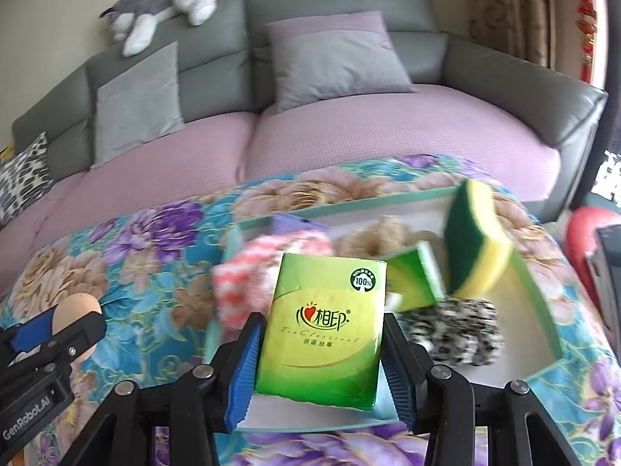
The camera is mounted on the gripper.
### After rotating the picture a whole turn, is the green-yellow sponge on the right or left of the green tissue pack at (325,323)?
Right

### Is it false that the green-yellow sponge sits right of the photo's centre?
No

